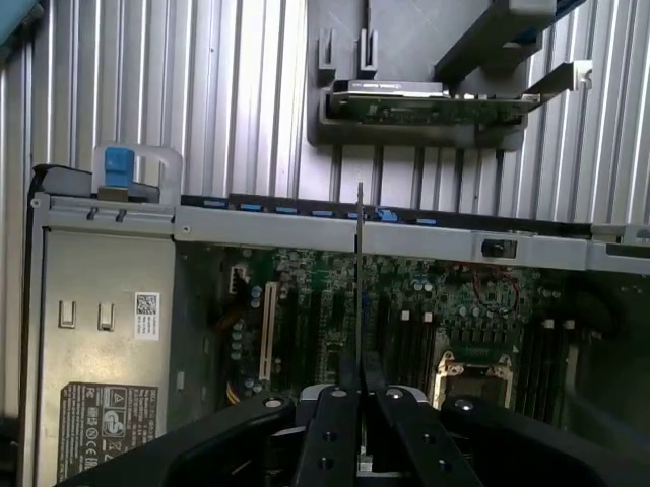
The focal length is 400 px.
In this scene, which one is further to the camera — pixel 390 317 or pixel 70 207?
pixel 390 317

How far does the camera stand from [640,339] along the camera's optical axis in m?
0.313

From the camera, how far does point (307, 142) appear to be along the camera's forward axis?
1.227ft

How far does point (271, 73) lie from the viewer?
367 mm

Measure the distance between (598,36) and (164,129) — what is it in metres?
0.430

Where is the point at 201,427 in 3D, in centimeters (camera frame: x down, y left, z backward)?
(4.1, 2.8, -9.0)

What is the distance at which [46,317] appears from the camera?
0.206 meters

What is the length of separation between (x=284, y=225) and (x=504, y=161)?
27.9 cm

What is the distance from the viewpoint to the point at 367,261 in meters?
0.369

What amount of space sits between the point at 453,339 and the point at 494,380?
6.0 centimetres

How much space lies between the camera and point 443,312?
1.234ft

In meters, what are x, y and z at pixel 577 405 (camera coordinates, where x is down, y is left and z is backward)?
(0.150, -0.242, -0.377)

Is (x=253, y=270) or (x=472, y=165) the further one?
(x=472, y=165)

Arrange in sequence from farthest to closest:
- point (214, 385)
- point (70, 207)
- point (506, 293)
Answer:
1. point (506, 293)
2. point (214, 385)
3. point (70, 207)

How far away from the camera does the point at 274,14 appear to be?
0.364 meters

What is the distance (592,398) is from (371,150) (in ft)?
1.000

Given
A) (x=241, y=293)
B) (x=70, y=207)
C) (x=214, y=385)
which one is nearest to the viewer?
(x=70, y=207)

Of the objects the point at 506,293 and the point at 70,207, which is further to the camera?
the point at 506,293

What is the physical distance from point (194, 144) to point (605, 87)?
406 mm

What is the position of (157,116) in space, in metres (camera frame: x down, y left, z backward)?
(-0.120, 0.151, -0.361)

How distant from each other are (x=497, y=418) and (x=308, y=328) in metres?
0.282

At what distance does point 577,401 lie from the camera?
0.378 meters

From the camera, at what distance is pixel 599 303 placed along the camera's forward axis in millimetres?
353
